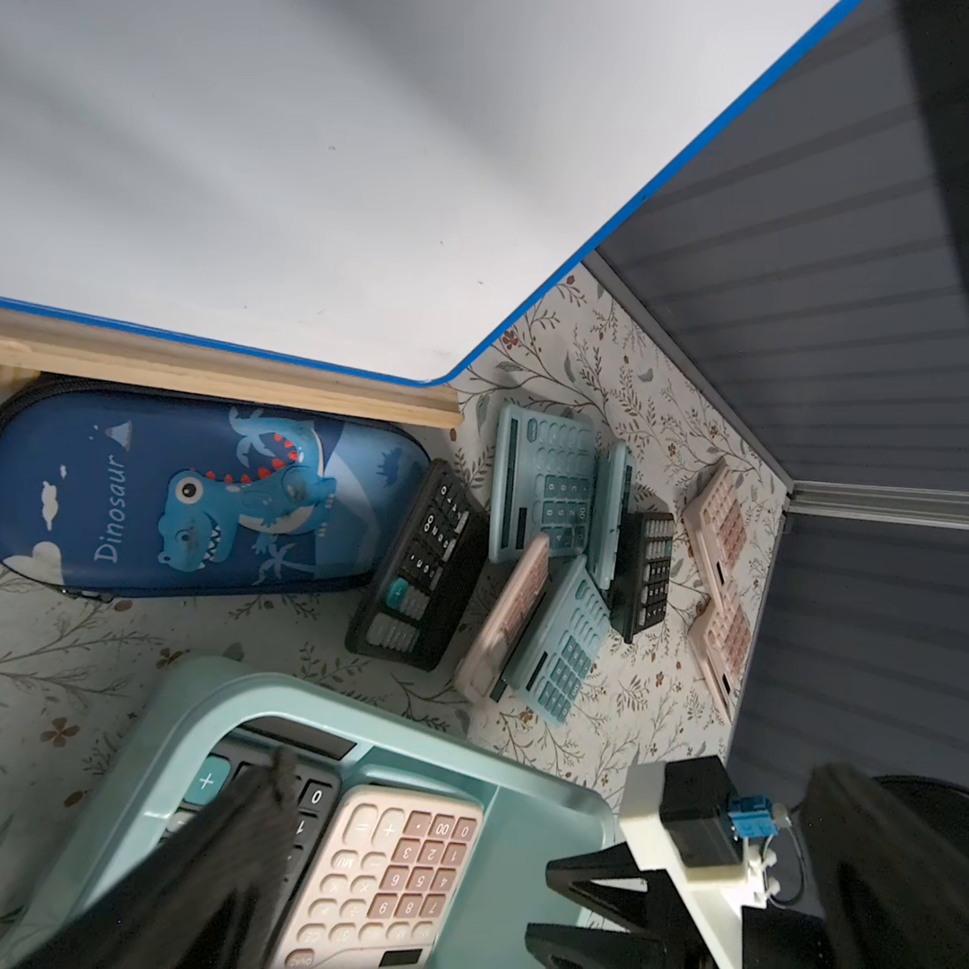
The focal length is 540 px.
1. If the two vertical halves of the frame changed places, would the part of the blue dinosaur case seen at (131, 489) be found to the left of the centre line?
No.
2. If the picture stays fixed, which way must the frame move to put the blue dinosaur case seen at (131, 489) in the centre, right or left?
Left.
